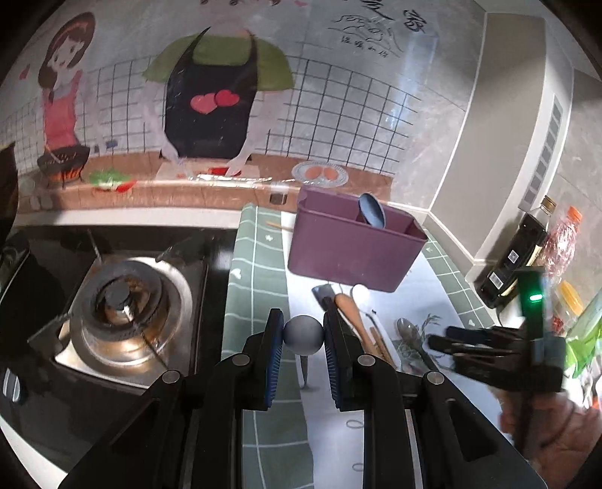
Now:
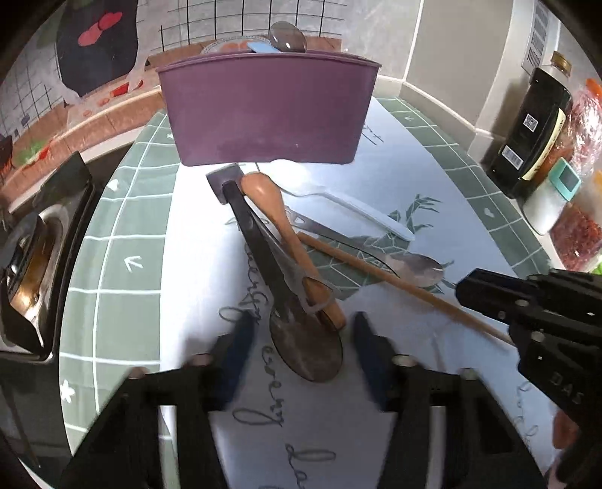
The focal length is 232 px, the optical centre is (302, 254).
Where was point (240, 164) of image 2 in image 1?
[330, 284]
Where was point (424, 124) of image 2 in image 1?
[439, 254]
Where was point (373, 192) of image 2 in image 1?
[404, 312]
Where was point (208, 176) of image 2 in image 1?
[313, 289]
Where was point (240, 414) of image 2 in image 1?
[346, 423]
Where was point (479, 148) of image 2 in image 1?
[474, 272]
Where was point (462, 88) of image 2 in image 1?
[471, 227]
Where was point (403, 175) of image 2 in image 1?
[421, 300]
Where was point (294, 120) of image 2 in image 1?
[370, 265]
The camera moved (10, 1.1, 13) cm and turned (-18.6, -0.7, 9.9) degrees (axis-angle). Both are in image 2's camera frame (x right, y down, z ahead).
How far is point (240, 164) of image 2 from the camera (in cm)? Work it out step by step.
In image 1: (330, 284)
Lens distortion: too large to triangulate
Depth: about 20.3 cm
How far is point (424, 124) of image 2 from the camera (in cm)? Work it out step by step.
In image 1: (439, 254)
Lens distortion: too large to triangulate
Depth: about 28.4 cm
